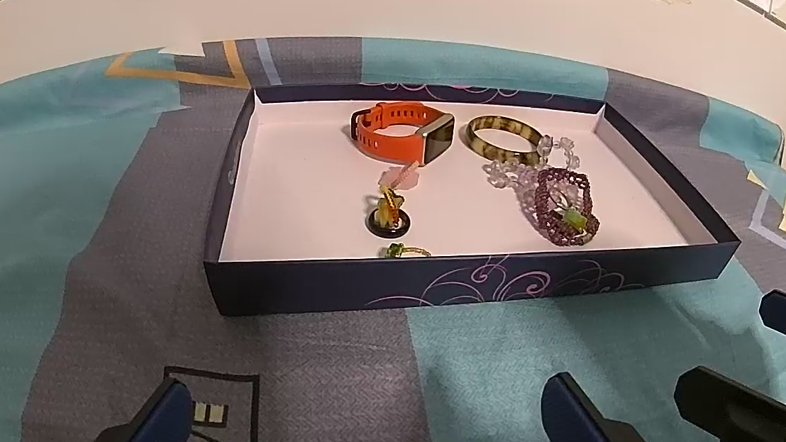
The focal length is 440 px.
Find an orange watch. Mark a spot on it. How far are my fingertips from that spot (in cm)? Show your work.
Where the fingertips would meet: at (364, 371), depth ≈ 13.1 cm
Orange watch: at (430, 140), depth ≈ 26.4 cm
Ahead = object depth - fingertip depth = 26.4 - 13.1 = 13.3 cm
Right of the fingertips ≈ 4.1 cm
Down from the fingertips ≈ -10.8 cm
Straight-line distance = √(ahead² + right² + down²) = √(13.3² + 4.1² + (-10.8)²) = 17.6 cm
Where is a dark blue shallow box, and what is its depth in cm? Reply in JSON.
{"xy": [289, 162], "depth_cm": 27.2}
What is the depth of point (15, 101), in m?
0.326
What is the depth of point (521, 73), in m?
0.369
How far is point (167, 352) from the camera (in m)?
0.166
